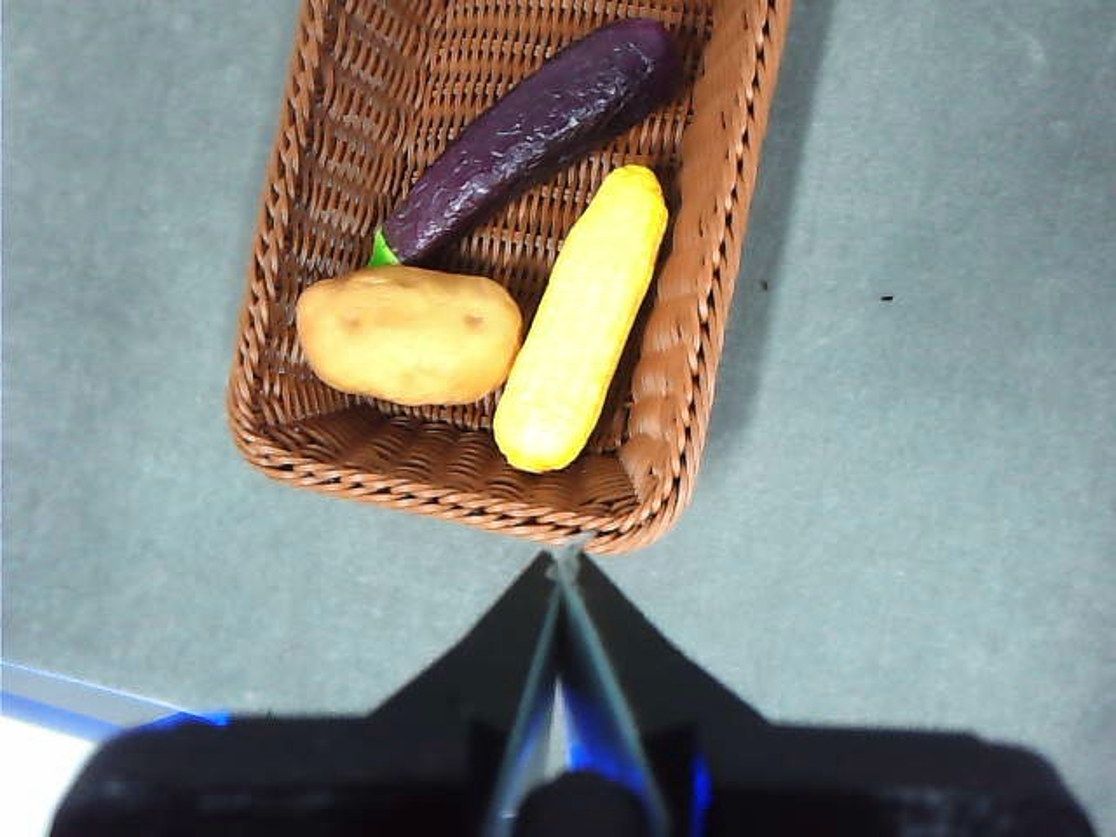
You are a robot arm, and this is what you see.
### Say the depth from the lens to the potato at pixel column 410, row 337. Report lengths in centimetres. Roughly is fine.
31 cm, roughly.

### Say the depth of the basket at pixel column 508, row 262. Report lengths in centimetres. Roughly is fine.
36 cm, roughly.

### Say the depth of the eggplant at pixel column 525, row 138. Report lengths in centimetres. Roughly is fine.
33 cm, roughly.

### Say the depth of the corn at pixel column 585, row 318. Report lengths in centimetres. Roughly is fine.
31 cm, roughly.

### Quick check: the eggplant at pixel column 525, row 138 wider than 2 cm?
yes

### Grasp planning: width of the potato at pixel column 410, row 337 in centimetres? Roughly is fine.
I'd estimate 5 cm.

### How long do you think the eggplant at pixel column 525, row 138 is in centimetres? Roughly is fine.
It's 15 cm long.

